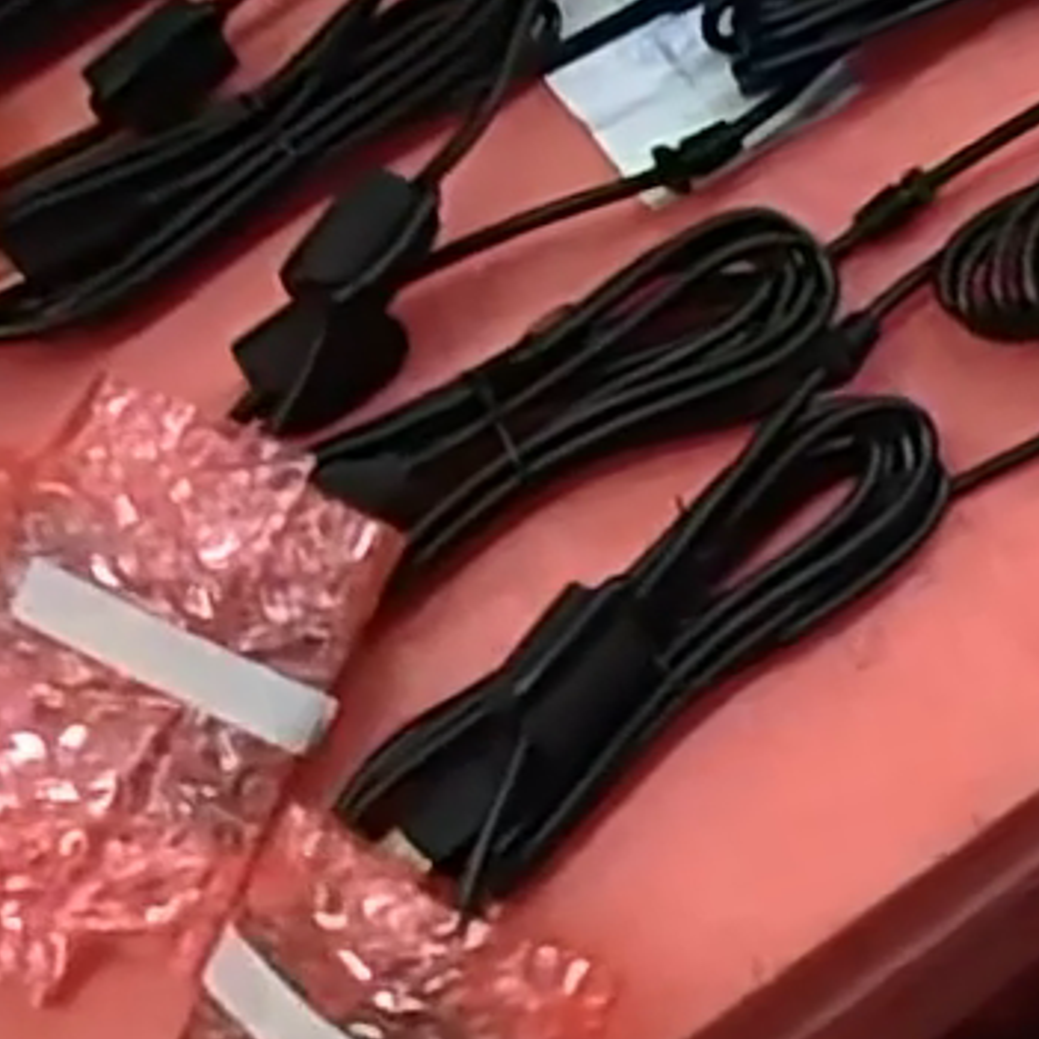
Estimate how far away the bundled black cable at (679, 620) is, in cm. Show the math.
Edges: (409, 851), (929, 415)
Real size ≈ 13.4 cm
Apparent size = sqrt((929 - 409)^2 + (851 - 415)^2) = 679 px
Focal length ≈ 1790 px
Distance = focal length * real size / apparent size = 1790 * 13.4 / 679 = 35.3 cm
